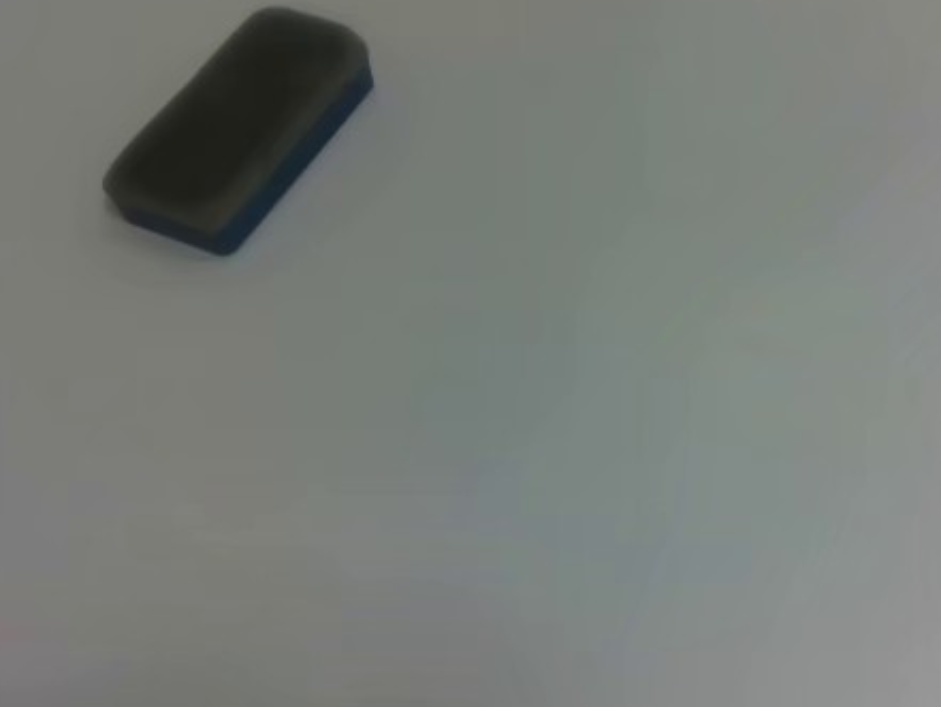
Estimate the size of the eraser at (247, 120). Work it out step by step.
Actual size ≈ 11.1 cm
Endpoints: (154, 231), (330, 22)
Size in the image = √((330 - 154)² + (231 - 22)²) = 273 px
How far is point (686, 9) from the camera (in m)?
0.547
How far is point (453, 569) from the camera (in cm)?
40.6
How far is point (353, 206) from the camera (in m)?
0.494
